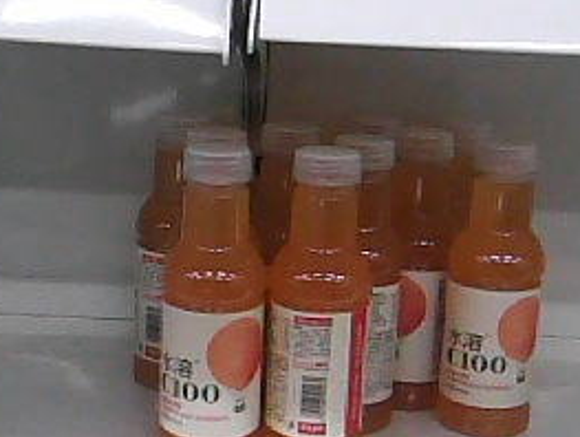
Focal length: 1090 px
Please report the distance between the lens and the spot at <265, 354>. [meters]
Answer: 0.668 m
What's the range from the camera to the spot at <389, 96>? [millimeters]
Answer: 856 mm
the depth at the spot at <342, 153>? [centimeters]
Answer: 64.8 cm
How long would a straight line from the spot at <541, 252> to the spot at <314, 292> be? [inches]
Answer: 6.7 in
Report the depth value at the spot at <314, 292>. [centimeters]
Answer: 64.2 cm
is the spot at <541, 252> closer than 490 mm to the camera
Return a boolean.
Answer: false
